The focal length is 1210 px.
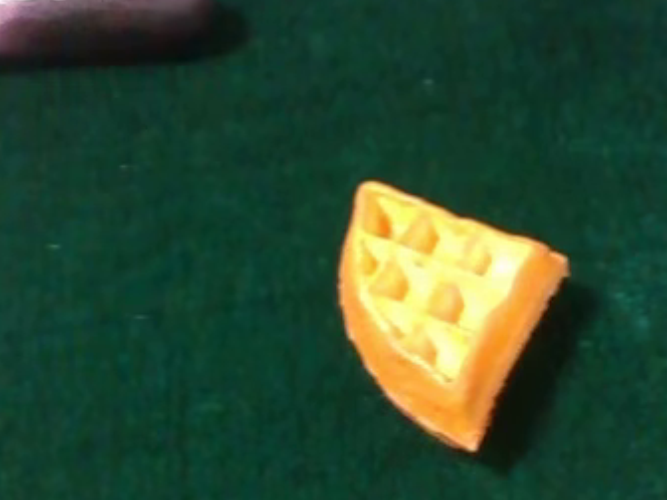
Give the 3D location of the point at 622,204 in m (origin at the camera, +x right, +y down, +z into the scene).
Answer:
(0.117, -0.019, 0.487)

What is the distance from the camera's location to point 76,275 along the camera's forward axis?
1.644 ft

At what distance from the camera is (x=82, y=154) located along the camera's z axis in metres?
0.544

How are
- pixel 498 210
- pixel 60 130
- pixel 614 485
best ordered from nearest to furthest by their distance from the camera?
pixel 614 485 < pixel 498 210 < pixel 60 130

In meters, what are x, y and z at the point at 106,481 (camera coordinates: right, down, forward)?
(-0.080, 0.082, 0.440)

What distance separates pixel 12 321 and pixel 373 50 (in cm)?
20.2

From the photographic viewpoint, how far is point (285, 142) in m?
0.533

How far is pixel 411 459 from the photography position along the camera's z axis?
1.401 ft

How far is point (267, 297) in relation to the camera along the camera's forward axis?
48.0 cm

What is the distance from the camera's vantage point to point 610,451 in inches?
16.50

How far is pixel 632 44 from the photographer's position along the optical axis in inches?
21.47

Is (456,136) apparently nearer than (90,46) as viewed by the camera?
Yes

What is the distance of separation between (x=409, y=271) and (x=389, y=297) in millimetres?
13

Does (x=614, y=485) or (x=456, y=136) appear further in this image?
(x=456, y=136)

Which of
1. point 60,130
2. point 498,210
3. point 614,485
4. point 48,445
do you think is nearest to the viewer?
point 614,485

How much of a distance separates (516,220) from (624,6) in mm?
140

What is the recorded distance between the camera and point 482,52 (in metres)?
0.553

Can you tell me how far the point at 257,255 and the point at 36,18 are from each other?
0.541ft

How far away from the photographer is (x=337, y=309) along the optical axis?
0.472m

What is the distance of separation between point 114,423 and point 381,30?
0.229 meters

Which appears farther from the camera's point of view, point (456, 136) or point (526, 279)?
point (456, 136)

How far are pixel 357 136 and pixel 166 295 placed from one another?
0.110 metres

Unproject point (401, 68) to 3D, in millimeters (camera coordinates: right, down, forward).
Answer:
(31, -83, 553)
